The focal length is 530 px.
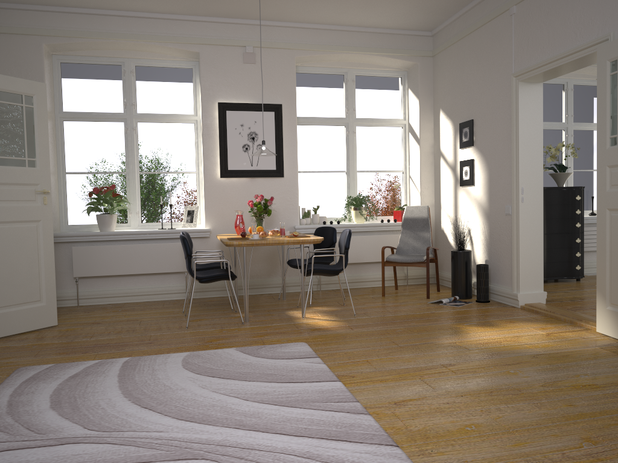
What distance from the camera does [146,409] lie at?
2.74 metres

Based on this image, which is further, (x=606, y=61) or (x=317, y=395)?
(x=606, y=61)

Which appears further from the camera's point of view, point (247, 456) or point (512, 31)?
point (512, 31)

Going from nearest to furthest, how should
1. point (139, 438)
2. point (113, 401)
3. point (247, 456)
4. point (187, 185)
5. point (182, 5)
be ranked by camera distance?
point (247, 456) < point (139, 438) < point (113, 401) < point (182, 5) < point (187, 185)

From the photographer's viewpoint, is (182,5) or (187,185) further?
(187,185)

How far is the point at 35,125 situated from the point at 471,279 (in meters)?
4.46

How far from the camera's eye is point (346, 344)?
157 inches

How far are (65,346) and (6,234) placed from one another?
113 centimetres

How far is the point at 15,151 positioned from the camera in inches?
177

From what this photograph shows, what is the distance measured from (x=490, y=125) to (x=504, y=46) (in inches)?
30.6

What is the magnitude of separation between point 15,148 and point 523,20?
15.3 ft

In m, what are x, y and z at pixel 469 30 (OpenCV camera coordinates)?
(1.53, -2.23, 5.89)

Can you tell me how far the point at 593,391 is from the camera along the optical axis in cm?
288

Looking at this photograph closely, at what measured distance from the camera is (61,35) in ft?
18.7

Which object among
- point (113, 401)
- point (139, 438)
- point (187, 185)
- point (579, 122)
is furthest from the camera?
point (579, 122)

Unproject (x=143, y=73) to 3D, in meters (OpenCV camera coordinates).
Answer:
(-2.21, -1.88, 6.33)

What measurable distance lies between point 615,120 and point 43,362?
4.40 metres

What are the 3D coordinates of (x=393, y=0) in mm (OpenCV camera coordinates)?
(665, -2463, 5676)

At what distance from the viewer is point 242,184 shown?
20.6 feet

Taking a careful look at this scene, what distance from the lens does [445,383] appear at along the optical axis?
3.07 m

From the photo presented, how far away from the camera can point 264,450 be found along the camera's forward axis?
2.25 meters

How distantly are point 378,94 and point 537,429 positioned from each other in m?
5.42

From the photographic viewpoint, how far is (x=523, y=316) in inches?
189
